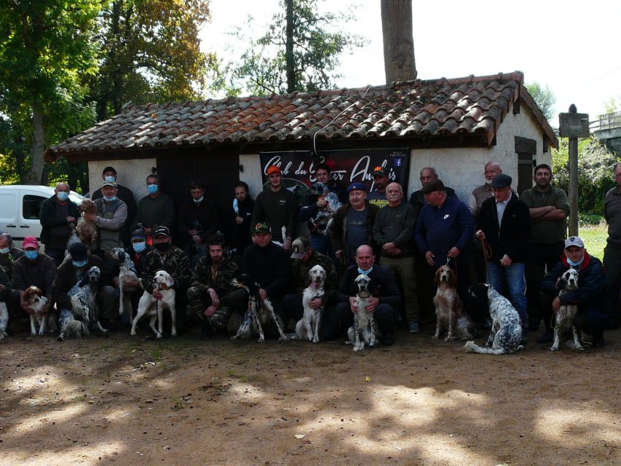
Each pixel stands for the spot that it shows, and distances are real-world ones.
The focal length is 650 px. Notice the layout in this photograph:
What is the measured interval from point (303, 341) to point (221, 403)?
2.32 m

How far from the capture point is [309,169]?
31.9 ft

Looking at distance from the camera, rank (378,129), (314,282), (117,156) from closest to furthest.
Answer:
1. (314,282)
2. (378,129)
3. (117,156)

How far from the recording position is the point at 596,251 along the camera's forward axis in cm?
1546

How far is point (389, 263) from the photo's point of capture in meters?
8.15

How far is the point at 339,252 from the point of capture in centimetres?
850

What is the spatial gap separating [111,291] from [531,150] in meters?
6.98

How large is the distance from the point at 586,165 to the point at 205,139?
23.7 meters

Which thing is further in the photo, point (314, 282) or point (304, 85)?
point (304, 85)

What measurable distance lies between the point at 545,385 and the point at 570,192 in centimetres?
531

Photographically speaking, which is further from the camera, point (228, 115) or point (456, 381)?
point (228, 115)

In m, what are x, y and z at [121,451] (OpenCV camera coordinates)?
(-1.32, 1.54, 4.60)

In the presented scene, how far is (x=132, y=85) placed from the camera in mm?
26929

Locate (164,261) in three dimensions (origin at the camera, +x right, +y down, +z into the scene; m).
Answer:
(-1.88, 0.36, 8.41)

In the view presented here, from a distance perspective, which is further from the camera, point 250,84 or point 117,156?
point 250,84

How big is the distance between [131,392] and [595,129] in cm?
3028

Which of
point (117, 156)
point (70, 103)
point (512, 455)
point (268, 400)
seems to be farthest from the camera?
point (70, 103)

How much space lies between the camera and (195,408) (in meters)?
5.50

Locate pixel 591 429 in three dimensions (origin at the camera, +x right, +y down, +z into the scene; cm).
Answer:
(198, 139, 458)

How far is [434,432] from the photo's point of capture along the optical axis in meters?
4.71

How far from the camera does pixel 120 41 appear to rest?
89.8 ft

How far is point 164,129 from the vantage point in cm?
1108

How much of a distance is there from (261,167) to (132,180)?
8.33ft
